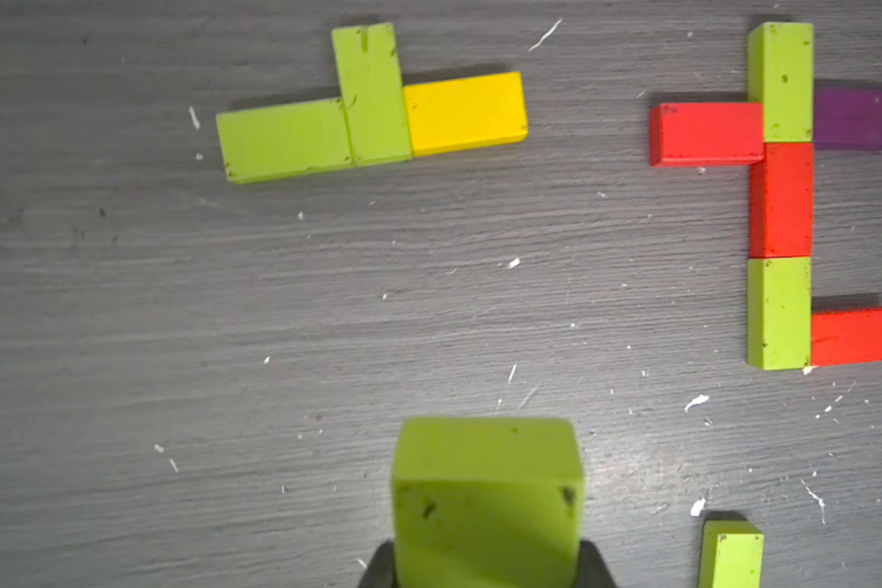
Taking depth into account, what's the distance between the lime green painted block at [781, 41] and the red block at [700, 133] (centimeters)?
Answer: approximately 6.5 centimeters
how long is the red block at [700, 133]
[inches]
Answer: approximately 2.4 inches
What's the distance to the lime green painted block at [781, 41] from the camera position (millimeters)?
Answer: approximately 257 millimeters
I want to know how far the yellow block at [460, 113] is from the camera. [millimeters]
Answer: approximately 244 millimeters
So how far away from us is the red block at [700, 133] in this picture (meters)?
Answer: approximately 0.256 meters
